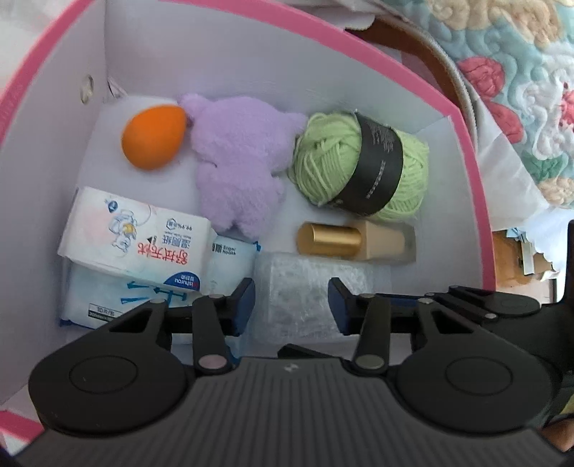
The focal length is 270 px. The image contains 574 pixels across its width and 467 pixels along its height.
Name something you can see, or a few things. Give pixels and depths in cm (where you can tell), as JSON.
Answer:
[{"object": "orange sponge egg", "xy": [154, 137], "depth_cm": 14.4}, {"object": "gold-capped bottle", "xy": [355, 241], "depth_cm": 19.7}, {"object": "flowered quilt", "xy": [520, 72]}, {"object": "clear box", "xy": [301, 287]}, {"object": "purple plush", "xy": [237, 158], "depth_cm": 16.5}]

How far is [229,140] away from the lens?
165 millimetres

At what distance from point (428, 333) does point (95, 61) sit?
8.53 inches

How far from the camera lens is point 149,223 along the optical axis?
126 mm

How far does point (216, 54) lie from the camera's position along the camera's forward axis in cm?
14.4

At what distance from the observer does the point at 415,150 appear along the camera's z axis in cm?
18.8

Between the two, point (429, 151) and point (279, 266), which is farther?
point (429, 151)

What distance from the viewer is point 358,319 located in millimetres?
101

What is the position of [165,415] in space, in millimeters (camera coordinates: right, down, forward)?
(-25, 40, 40)

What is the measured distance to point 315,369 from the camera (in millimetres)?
57

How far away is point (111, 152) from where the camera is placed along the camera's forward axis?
15.2 centimetres

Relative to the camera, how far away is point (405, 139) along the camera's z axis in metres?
0.187

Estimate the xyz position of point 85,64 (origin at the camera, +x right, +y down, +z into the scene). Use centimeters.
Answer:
(-11.8, -9.1, 10.1)

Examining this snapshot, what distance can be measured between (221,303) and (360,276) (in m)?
0.121

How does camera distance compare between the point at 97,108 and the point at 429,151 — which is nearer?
the point at 97,108

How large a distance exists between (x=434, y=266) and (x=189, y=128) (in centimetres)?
22.7

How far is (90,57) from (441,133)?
0.273 metres

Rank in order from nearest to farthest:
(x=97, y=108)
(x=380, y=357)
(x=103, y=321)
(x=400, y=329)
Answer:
(x=380, y=357) < (x=400, y=329) < (x=103, y=321) < (x=97, y=108)
